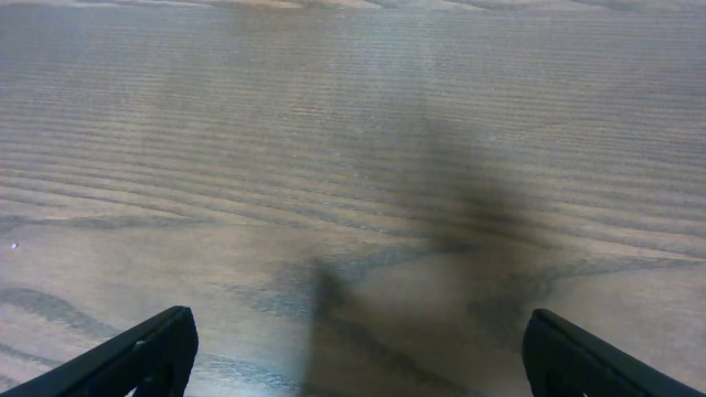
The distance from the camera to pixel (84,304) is 18.8 centimetres.
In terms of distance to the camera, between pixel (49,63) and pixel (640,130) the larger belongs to pixel (49,63).
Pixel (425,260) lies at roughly 18.3 centimetres from the camera.
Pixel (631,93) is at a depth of 21.5 centimetres.
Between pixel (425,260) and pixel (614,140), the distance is 13.2 centimetres.
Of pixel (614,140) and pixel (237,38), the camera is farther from pixel (237,38).
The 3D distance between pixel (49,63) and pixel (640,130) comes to 41.2 centimetres.
